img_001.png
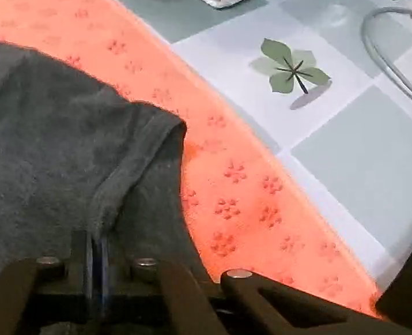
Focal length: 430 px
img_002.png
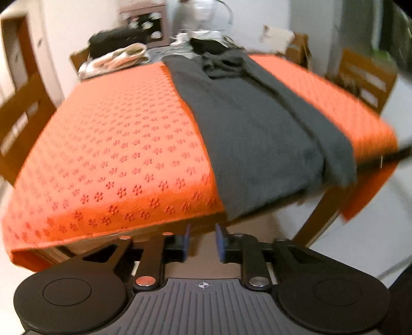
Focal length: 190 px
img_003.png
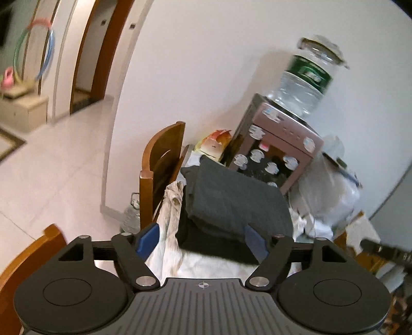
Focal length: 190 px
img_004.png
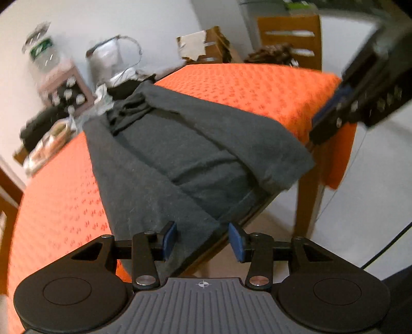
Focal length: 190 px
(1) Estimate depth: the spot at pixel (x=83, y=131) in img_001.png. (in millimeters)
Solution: Its depth is about 200 millimeters.
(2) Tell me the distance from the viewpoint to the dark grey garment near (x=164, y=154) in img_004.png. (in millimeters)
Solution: The camera is 263 millimeters from the dark grey garment near (x=164, y=154) in img_004.png.
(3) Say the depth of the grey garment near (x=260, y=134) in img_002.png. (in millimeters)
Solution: Roughly 236 millimeters from the viewpoint.
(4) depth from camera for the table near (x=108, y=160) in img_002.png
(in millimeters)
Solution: It's about 231 millimeters away.
